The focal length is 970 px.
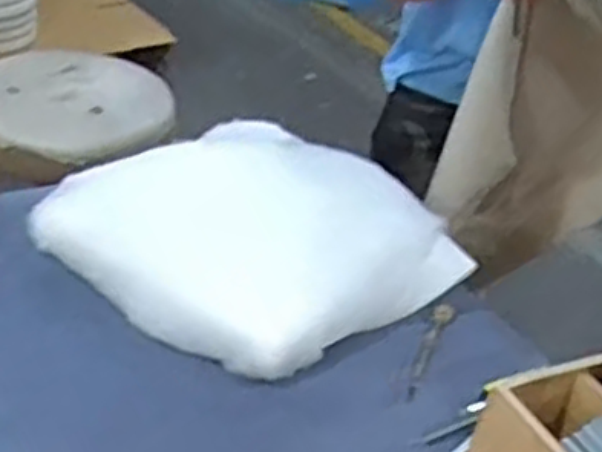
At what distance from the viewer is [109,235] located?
5.099ft

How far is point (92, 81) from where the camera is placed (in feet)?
7.184

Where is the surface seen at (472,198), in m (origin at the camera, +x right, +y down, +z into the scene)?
(0.311, -0.050, 1.775)

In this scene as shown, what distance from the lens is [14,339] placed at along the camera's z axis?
134.9 cm

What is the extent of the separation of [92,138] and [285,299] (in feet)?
2.655

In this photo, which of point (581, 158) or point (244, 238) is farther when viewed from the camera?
point (581, 158)

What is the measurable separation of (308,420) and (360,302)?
23.4 centimetres

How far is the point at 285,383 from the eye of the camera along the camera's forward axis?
1339mm

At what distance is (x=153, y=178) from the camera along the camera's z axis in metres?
1.662

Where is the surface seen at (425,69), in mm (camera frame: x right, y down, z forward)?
(262, -331, 2065)

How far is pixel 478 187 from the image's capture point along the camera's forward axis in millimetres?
1763

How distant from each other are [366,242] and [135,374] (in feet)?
1.380

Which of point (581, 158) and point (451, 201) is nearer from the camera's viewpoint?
point (451, 201)

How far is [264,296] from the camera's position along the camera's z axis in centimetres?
149.0

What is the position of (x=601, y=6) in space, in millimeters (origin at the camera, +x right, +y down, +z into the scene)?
(525, -384, 1724)

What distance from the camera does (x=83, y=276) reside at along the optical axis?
1466 millimetres

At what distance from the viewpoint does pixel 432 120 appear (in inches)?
82.53

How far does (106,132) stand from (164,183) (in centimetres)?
47.8

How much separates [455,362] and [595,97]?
0.680m

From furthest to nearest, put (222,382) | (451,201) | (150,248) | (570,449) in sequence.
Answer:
(451,201) > (150,248) > (222,382) > (570,449)

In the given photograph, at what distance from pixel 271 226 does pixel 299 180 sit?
5.04 inches

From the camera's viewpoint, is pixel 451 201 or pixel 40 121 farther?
pixel 40 121

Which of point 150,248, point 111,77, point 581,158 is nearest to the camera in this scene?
point 150,248
